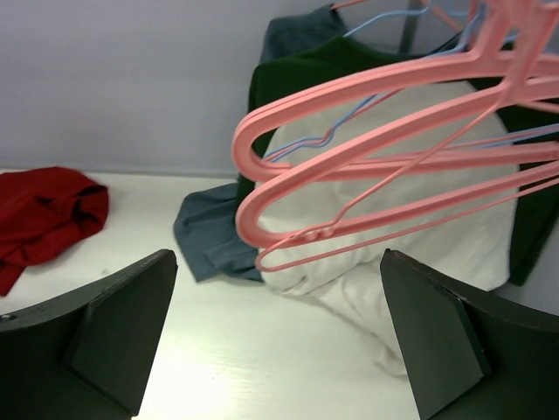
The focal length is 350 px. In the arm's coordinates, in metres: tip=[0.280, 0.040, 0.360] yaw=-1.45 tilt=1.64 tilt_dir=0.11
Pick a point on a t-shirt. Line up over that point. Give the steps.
T-shirt: at (342, 57)
Spot straight below the gripper: below the picture
Offset right in the picture ~ 0.073 m
Offset up in the picture ~ 0.311 m
Picture right, in the arm's axes = (cos(yaw), sin(yaw)) = (cos(-1.45), sin(-1.45)) = (0.121, -0.993)
Picture up, in the arm's axes = (-sin(yaw), cos(yaw)) = (0.993, 0.121)
Move = offset right * picture right + offset up * picture up = 0.073 * (0.121, -0.993) + 0.311 * (0.993, 0.121) = (0.318, -0.035) m
Target = tip + move = (0.280, 0.040) + (0.318, -0.035) = (0.598, 0.005) m
Length of the move = sqrt(0.318**2 + (-0.035)**2) = 0.320 m
Lined up before moving (within 0.02 m)? 0.320 >= 0.02, so no
